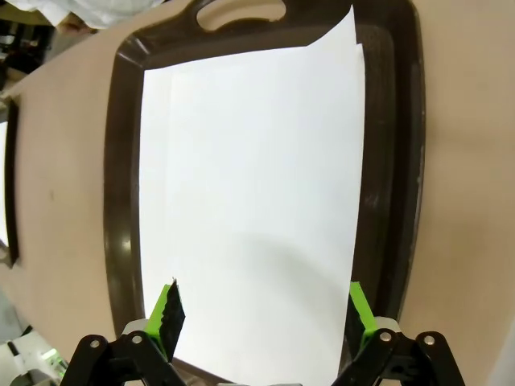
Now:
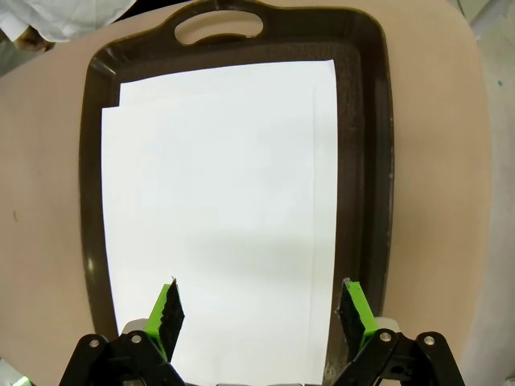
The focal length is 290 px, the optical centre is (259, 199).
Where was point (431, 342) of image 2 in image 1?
on the gripper
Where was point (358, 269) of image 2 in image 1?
[378, 280]
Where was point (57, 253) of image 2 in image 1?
[87, 234]
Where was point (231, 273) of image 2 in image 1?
[245, 269]
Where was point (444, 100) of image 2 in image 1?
[489, 93]
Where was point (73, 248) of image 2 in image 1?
[101, 230]
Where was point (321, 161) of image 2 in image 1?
[345, 156]
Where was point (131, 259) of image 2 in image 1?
[152, 245]
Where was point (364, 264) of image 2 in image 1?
[384, 275]
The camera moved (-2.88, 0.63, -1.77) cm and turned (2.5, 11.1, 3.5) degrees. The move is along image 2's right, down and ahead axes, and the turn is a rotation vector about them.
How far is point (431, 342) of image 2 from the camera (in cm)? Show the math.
Match in image 1: it moves with the camera, so can't triangulate
Estimated depth ≈ 8.5 cm
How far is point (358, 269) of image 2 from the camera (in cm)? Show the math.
Match in image 1: (378, 280)
Lens distortion: too large to triangulate
Estimated depth ≈ 22.2 cm
